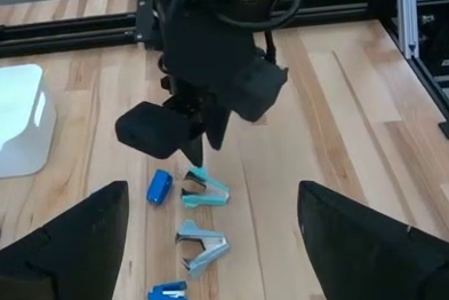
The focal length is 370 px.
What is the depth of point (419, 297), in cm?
6.0
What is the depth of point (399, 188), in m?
0.428
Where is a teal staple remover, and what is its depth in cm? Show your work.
Location: (216, 195)
Edges: (205, 170), (205, 204)
Apparent span = 204 − 170 = 34 px
Real span ≈ 4.1 cm
Distance = focal length × real span / apparent span = 370 × 4.1 / 34 = 44.6 cm
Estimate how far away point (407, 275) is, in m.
0.063
